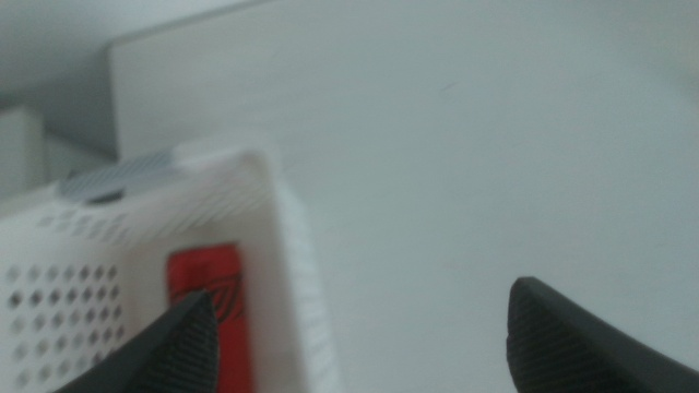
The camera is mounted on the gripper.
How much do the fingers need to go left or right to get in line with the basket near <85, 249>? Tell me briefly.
Close to 183 mm to the left.
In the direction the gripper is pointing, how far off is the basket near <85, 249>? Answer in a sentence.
That'd be 204 mm.
